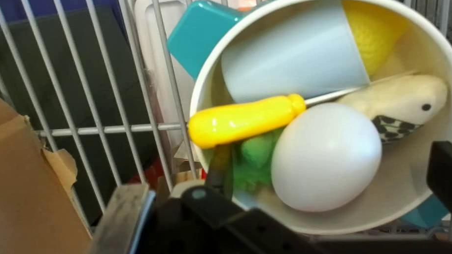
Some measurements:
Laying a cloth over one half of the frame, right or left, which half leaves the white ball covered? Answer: right
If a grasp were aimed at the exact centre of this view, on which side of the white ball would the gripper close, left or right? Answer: left
